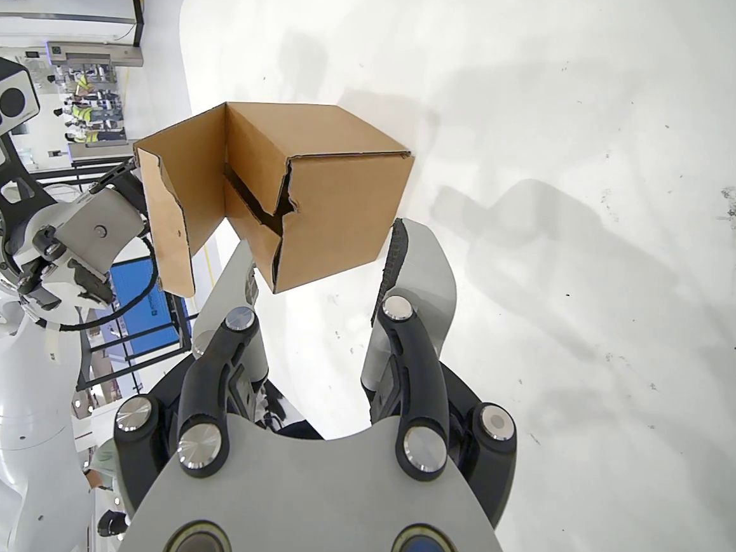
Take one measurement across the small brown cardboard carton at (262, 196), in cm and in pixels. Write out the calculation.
Physical span ≈ 13.4 cm
Edges: (147, 203), (403, 189)
Span in the image = sqrt((403 - 147)^2 + (203 - 189)^2) = 256 px
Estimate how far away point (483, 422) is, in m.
0.06
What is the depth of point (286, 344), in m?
0.39
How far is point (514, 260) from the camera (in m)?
0.14
